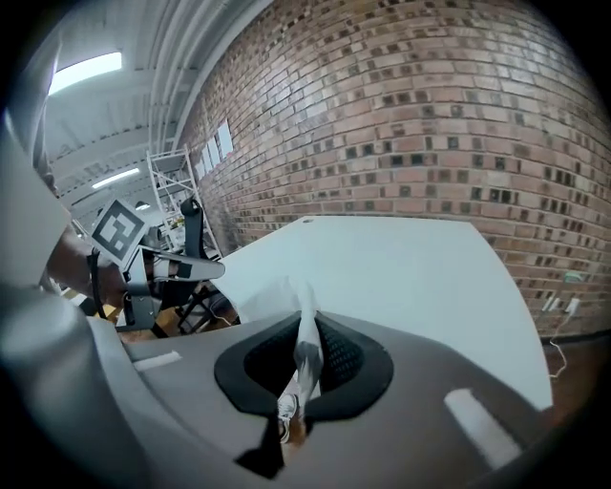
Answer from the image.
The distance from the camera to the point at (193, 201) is 1136 millimeters.
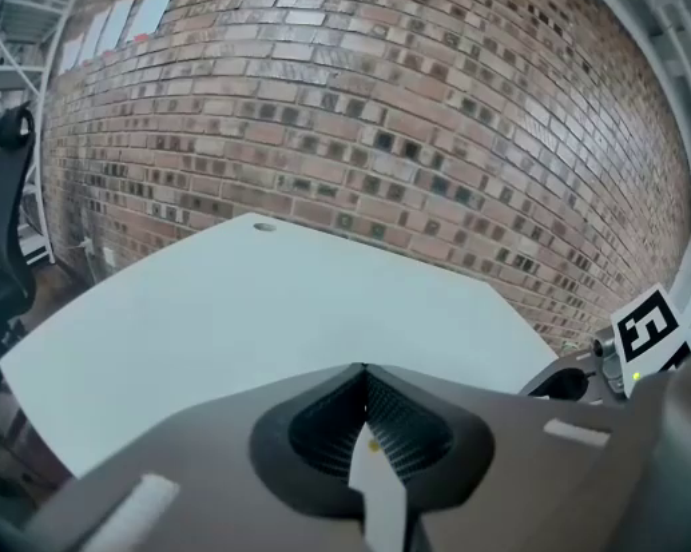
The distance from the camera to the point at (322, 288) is 317 millimeters.
